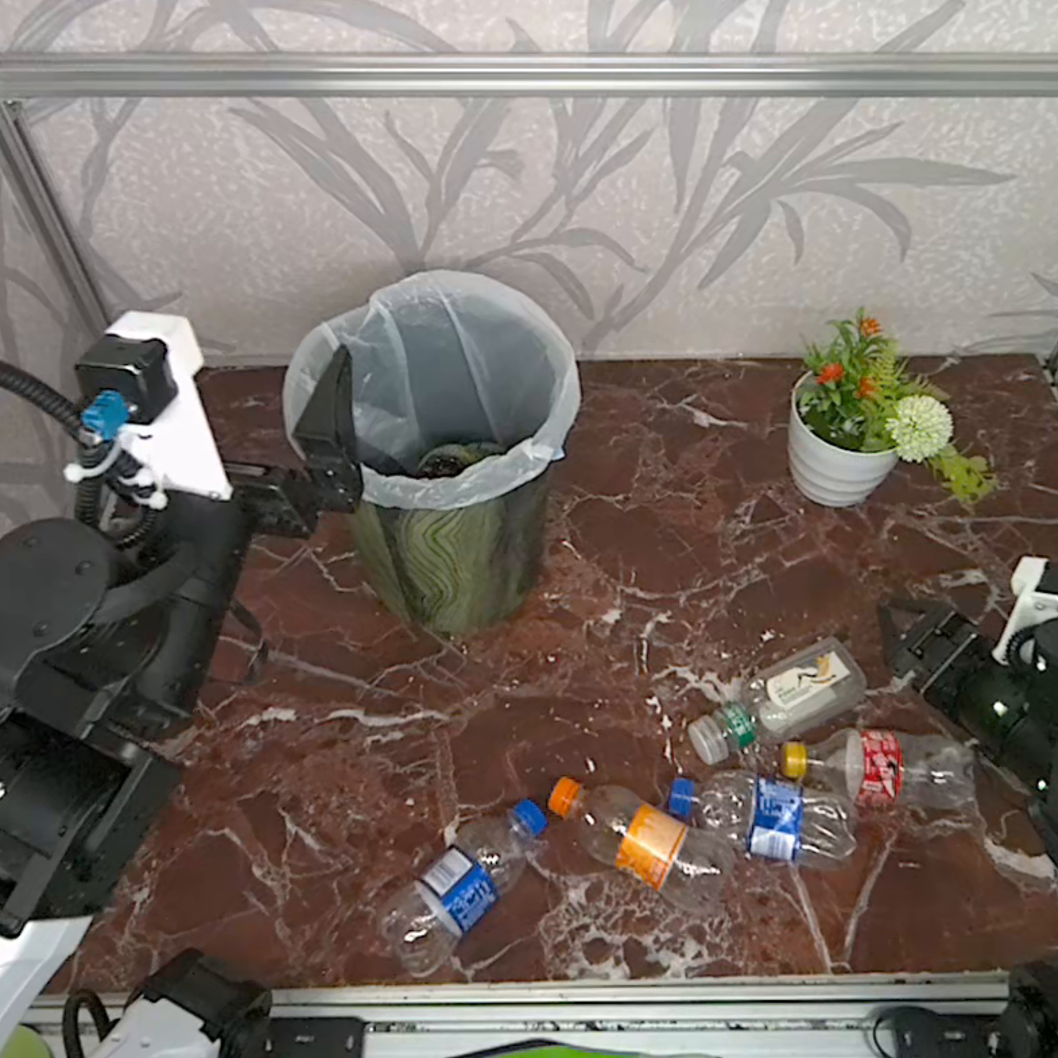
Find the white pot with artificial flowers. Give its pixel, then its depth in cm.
(859, 407), 99.5 cm
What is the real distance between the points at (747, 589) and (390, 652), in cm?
37.0
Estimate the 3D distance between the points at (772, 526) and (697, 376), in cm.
23.3
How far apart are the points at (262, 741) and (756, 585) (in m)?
0.512
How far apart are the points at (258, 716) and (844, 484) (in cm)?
63.2
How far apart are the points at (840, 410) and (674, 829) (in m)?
0.442
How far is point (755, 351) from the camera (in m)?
1.266
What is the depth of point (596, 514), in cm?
109.1
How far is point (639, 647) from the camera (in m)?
0.985
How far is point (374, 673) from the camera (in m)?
0.970
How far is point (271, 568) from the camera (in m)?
1.052
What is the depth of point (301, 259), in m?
1.156
